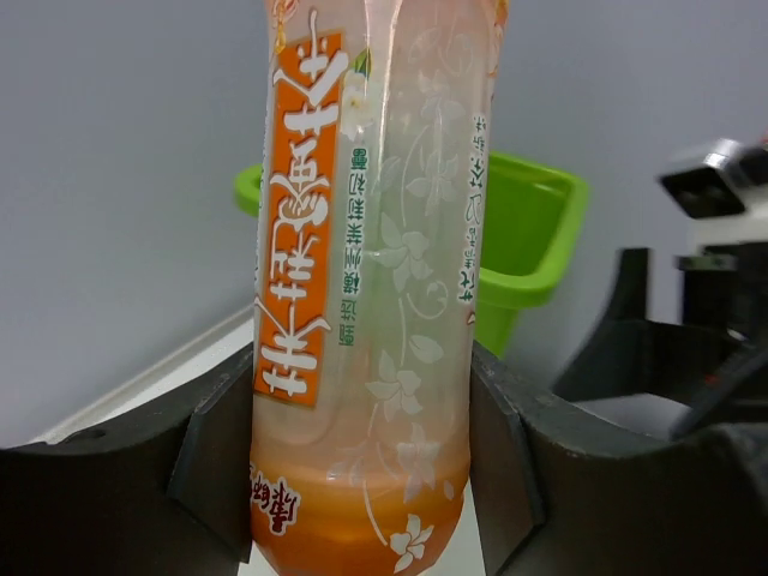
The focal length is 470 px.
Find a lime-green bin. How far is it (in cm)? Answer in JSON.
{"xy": [534, 239], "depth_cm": 59.1}
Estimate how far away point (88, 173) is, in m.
0.524
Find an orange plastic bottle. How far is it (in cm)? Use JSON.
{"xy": [372, 276], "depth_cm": 9.3}
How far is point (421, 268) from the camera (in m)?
0.096
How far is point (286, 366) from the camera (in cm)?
9.7
